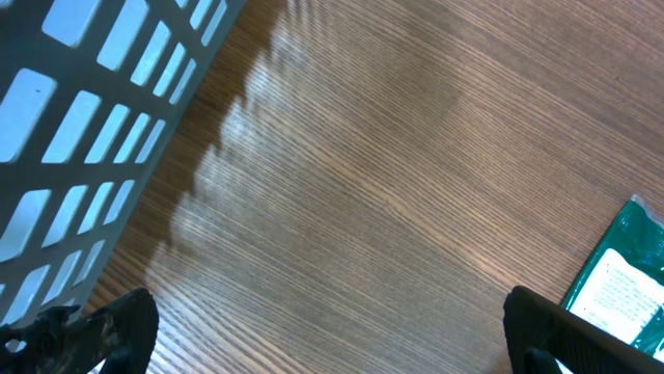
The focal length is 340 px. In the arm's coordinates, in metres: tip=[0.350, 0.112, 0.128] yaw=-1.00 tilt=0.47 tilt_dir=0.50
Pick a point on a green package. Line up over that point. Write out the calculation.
Green package: pixel (614, 297)
Spot straight below the gripper: (325, 238)
Offset right in the picture ≈ 0.204 m
Offset up in the picture ≈ -0.041 m
Picture right, in the arm's axes = (cos(yaw), sin(yaw)) = (cos(-1.00), sin(-1.00)) = (0.540, -0.841)
Picture up, in the arm's axes = (-sin(yaw), cos(yaw)) = (0.841, 0.540)
Move = offset right × picture right + offset up × picture up = 0.204 × (0.540, -0.841) + (-0.041) × (0.841, 0.540) = (0.076, -0.194) m
New position = tip + move = (0.350, 0.112) + (0.076, -0.194) = (0.426, -0.082) m
Length of the move = √(0.076² + (-0.194)²) = 0.208 m
Lined up to begin with (within 0.02 m)? 0.208 ≥ 0.02, so no
